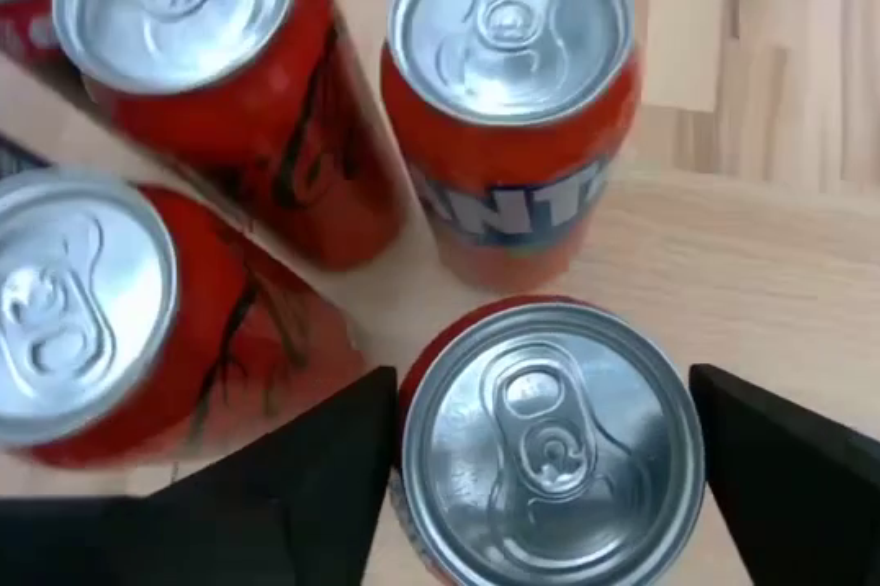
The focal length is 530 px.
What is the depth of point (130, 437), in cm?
10.5
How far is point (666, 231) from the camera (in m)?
0.233
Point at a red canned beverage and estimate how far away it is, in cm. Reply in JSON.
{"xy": [164, 346], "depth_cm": 10.1}
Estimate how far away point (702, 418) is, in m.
0.100
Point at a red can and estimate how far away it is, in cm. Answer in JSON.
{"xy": [22, 28], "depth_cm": 18.4}
